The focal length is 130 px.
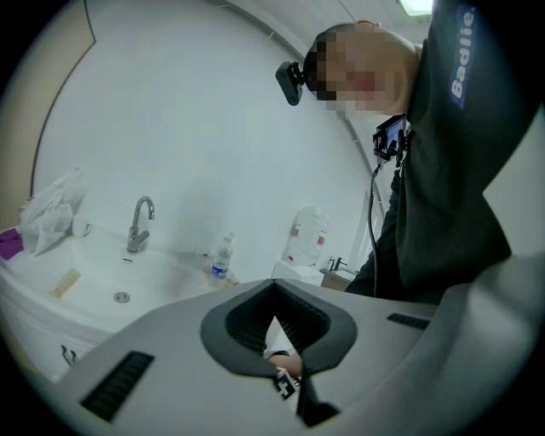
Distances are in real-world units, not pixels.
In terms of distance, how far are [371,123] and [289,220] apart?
6.572 feet

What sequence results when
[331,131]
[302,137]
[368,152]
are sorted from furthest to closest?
[368,152], [331,131], [302,137]

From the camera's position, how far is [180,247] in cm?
59.8

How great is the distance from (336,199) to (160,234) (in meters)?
1.70

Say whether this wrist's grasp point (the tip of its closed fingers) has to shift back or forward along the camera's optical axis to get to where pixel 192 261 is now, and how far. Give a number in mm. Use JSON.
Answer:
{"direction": "forward", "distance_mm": 490}

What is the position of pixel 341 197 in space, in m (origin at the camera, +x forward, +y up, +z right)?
(1.559, 0.285, 0.914)

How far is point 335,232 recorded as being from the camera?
5.257ft

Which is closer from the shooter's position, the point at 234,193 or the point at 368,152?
the point at 234,193

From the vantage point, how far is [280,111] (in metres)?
0.84

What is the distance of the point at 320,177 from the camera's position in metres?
1.24

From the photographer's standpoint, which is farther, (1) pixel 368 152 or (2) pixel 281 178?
(1) pixel 368 152

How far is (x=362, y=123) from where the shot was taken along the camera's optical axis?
57.04 inches

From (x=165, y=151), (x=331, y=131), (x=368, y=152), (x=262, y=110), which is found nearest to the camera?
(x=165, y=151)

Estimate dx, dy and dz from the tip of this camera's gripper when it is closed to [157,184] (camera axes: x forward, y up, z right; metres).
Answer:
(0.375, 0.223, -0.563)

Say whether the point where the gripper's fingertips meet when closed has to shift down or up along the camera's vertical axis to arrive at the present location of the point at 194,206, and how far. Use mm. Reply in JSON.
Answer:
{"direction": "up", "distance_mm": 123}

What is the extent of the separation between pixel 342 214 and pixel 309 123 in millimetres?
1198

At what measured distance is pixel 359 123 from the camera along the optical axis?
1.44m

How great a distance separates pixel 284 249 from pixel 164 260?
87.2cm

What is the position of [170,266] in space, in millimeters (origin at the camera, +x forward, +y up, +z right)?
(499, -227, -484)

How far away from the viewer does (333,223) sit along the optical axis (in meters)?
1.53

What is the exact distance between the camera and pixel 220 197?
705 mm

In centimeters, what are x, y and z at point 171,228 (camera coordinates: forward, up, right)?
(55.9, -4.6, -51.5)

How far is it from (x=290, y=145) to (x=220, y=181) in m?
0.65

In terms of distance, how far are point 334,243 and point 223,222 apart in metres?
1.46

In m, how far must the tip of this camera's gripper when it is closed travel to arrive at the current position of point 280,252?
0.99

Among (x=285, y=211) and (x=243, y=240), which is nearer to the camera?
(x=243, y=240)

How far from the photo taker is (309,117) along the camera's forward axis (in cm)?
103.6
